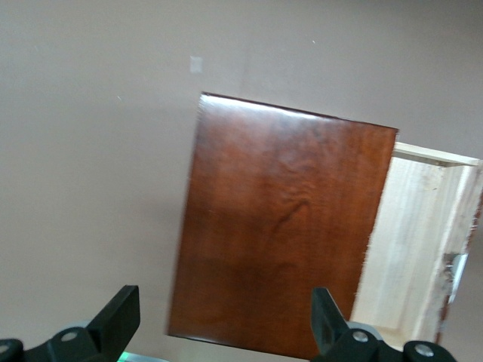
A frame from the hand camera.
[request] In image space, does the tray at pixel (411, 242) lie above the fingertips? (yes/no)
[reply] yes
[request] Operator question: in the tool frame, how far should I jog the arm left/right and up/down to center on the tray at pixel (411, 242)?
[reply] 29.1 centimetres right, 6.3 centimetres down
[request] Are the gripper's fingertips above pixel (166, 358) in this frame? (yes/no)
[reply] yes
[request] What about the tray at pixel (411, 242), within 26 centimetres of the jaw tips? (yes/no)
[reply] no
